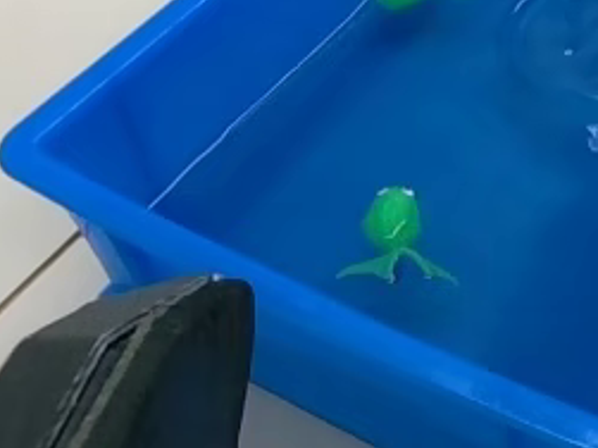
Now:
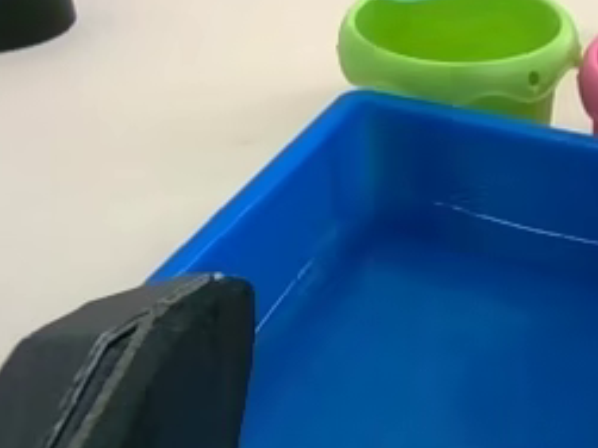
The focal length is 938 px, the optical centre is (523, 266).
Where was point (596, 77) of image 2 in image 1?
out of view
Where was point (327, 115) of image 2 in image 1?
out of view
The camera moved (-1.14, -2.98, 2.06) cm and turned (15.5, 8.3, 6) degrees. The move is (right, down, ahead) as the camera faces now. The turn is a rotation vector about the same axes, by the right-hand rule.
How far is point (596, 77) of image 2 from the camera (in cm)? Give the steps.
Same point in image 1: out of view, so can't triangulate
Estimated depth: about 41.0 cm
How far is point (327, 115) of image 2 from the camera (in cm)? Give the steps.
Same point in image 1: out of view, so can't triangulate
Estimated depth: about 40.0 cm
